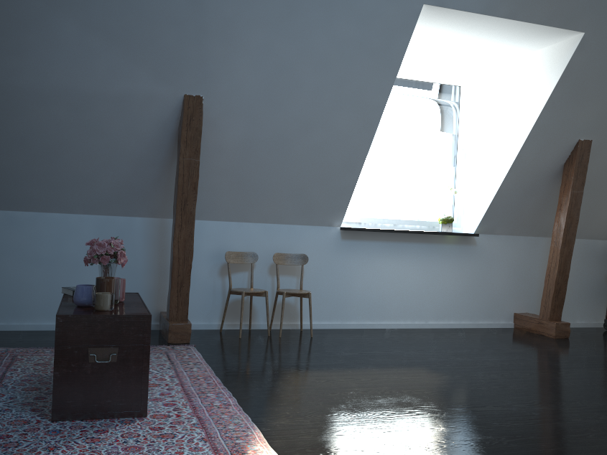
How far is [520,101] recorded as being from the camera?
19.0ft

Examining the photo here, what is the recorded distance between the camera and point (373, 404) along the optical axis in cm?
343

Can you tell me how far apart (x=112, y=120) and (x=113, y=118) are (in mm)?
25

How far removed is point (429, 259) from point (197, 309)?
2313 mm

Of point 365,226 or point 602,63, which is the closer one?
point 602,63

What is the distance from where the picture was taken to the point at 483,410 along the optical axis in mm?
3424

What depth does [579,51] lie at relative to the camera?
203 inches

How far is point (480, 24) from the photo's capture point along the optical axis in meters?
4.99

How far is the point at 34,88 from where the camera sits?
4422 mm

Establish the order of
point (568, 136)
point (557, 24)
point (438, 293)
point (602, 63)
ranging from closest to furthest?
1. point (557, 24)
2. point (602, 63)
3. point (568, 136)
4. point (438, 293)

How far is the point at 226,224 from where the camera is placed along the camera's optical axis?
5600mm

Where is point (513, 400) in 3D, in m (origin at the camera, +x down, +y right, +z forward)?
(1.00, 1.21, 3.65)

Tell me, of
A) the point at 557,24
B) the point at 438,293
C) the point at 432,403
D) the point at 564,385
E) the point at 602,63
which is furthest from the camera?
the point at 438,293

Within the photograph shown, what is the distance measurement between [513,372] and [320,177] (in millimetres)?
2228

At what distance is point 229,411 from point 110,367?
627 mm

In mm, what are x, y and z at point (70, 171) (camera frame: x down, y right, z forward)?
(-429, -1800, 4926)

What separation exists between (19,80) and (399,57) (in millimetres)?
2724

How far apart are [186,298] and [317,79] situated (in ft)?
6.45

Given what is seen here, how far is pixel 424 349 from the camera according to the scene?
5.09 meters

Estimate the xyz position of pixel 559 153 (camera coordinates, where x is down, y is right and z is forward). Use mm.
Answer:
(-687, 2372, 5886)

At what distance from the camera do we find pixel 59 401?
2899mm

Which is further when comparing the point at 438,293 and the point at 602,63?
the point at 438,293

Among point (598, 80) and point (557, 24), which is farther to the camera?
point (598, 80)
